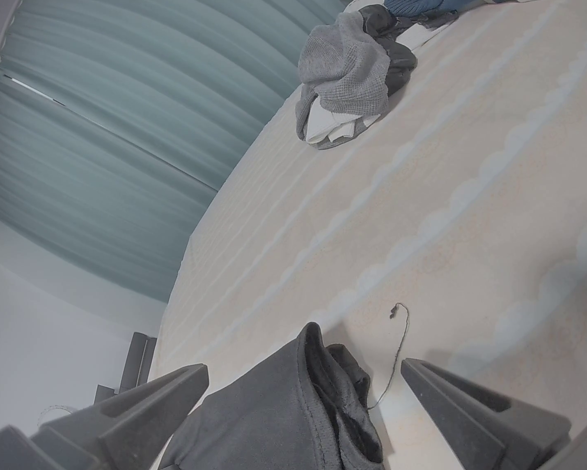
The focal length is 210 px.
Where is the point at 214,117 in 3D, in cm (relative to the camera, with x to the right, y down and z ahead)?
(-49.9, -75.3, 123.8)

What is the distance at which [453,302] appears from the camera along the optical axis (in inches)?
3.61

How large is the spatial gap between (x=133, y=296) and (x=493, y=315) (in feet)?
9.19

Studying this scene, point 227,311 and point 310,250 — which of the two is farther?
point 227,311

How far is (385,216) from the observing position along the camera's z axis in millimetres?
159

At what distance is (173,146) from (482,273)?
64.67 inches

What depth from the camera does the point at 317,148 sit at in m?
0.32

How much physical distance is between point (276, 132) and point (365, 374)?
2.482ft

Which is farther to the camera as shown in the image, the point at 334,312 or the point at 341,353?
the point at 334,312

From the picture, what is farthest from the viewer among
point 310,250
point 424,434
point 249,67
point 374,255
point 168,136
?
point 168,136

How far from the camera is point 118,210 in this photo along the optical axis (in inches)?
58.66

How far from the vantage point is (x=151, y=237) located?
169.7cm

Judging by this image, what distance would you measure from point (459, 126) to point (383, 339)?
6.82 inches

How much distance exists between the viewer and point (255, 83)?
1.15 m

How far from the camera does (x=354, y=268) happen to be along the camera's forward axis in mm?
160

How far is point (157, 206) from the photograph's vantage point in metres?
1.54

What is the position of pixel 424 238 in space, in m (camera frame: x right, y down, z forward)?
(0.084, 0.001, 0.124)

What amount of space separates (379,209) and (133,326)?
261.1cm

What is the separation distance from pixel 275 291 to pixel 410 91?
0.28m

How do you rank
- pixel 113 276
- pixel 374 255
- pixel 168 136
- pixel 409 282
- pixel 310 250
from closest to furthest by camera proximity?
pixel 409 282 < pixel 374 255 < pixel 310 250 < pixel 168 136 < pixel 113 276

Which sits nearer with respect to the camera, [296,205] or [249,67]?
[296,205]

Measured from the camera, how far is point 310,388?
0.363 ft

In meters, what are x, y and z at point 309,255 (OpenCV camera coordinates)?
(0.016, 0.021, 0.214)
